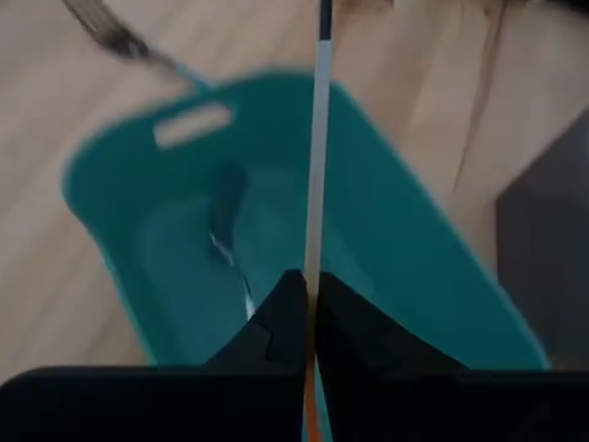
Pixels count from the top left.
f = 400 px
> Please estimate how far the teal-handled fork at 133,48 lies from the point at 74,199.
Roughly 0.18 meters in a straight line.
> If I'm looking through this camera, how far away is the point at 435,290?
Roughly 0.21 meters from the viewpoint.
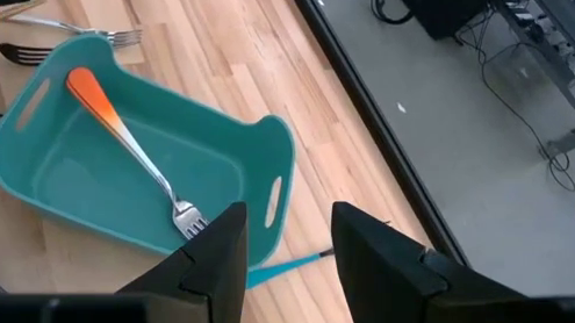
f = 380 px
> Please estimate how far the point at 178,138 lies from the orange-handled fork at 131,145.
Roughly 0.06 meters in a straight line.
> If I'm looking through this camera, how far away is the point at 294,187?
Roughly 0.41 meters from the viewpoint.
